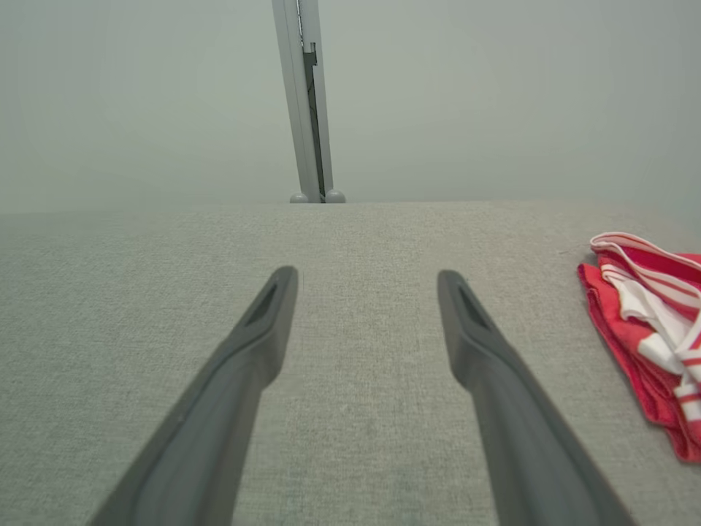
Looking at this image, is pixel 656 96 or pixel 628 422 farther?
pixel 656 96

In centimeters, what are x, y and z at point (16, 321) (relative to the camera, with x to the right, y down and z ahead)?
(-24.0, 4.2, 26.0)

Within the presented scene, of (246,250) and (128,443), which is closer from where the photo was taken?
(128,443)

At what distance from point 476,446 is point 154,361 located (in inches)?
7.45

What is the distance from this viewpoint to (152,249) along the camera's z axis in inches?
13.12

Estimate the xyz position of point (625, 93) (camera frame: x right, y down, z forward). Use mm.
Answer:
(457, -282, 551)

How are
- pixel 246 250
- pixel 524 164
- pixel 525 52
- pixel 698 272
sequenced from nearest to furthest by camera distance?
pixel 698 272 → pixel 246 250 → pixel 525 52 → pixel 524 164

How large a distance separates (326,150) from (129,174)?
15.52 inches

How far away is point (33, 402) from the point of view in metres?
0.20

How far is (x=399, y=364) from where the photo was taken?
208 mm

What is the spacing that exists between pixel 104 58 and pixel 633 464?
2.699 ft

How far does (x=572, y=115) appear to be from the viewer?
1.907 ft

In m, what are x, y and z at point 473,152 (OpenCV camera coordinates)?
(0.225, -0.204, 0.637)

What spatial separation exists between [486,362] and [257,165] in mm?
672

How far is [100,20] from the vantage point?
1.842 feet

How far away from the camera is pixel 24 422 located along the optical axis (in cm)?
19.3

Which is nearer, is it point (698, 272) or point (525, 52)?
point (698, 272)

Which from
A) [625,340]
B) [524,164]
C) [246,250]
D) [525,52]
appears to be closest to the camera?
[625,340]

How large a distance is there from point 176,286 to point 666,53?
760 mm

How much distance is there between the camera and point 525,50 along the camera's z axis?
1.756ft

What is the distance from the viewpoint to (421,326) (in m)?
0.23

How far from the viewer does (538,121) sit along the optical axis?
1.946 ft

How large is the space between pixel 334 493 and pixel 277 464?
0.03m
